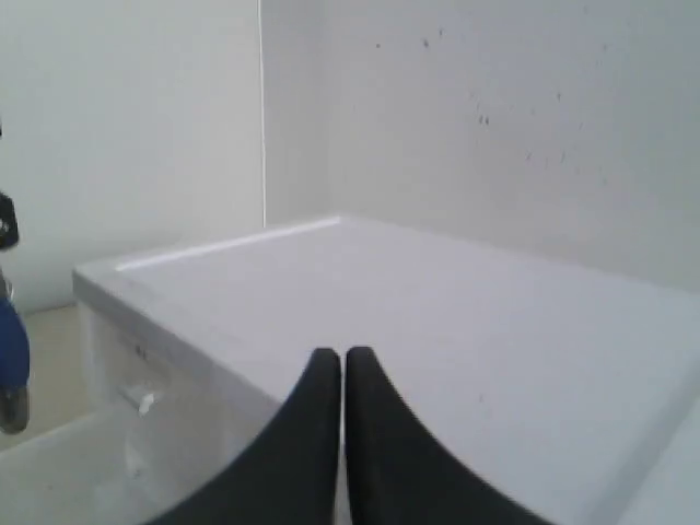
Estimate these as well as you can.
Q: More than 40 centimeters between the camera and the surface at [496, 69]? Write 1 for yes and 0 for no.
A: 1
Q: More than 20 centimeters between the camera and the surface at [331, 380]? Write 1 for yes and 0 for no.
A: 0
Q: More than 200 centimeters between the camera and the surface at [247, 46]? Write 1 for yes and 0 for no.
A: 0
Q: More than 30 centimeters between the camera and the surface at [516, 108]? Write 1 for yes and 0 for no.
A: 1
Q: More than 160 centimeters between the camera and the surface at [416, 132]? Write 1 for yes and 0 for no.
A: 0
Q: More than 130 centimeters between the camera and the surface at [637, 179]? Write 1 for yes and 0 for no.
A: 0
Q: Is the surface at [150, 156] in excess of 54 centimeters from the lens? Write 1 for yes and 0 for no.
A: 1
